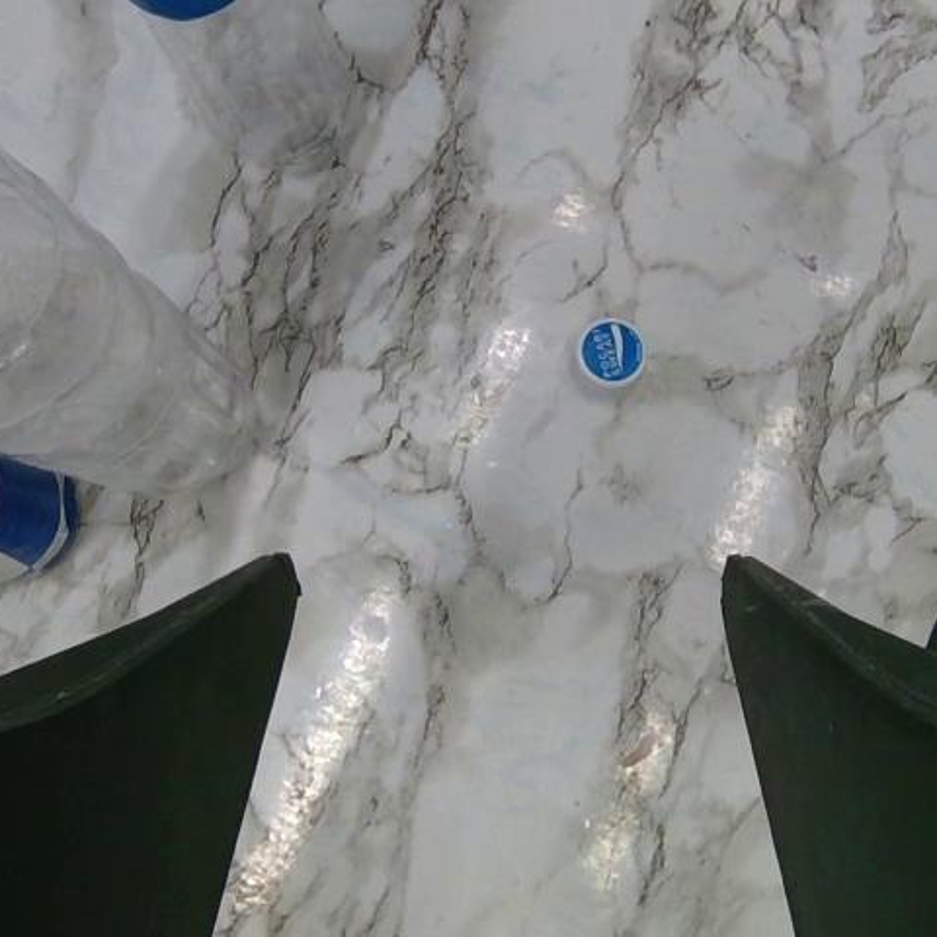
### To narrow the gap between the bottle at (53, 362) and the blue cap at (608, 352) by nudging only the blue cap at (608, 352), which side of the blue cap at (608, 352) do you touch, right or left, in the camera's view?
Right

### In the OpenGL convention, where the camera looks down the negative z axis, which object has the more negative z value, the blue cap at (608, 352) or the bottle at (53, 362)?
The blue cap

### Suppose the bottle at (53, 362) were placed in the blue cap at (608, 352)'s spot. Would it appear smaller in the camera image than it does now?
Yes

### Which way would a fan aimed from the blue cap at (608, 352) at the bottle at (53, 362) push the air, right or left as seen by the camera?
Left

